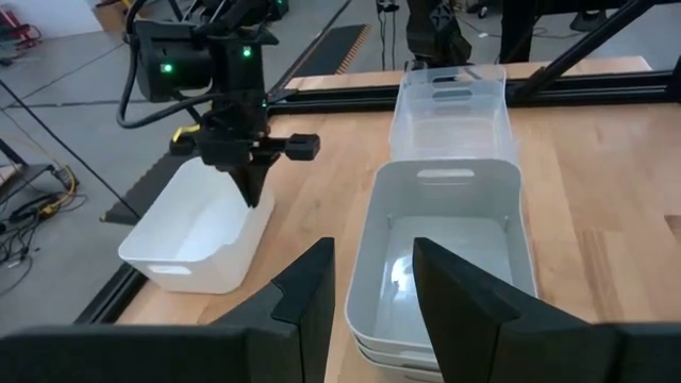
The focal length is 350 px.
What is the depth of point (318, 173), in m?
0.577
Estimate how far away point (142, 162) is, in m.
2.346
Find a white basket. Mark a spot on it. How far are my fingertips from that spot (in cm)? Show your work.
Where the fingertips would meet: at (375, 255), depth ~ 11.0 cm
White basket: at (197, 230), depth ~ 52.5 cm
Forward = object depth - fingertip depth = 52.5 - 11.0 = 41.5 cm
Right of the fingertips ~ -23.3 cm
Down from the fingertips ~ 3.5 cm
Straight-line distance = sqrt(forward**2 + right**2 + down**2) = sqrt(41.5**2 + (-23.3)**2 + 3.5**2) = 47.7 cm
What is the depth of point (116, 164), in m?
2.394
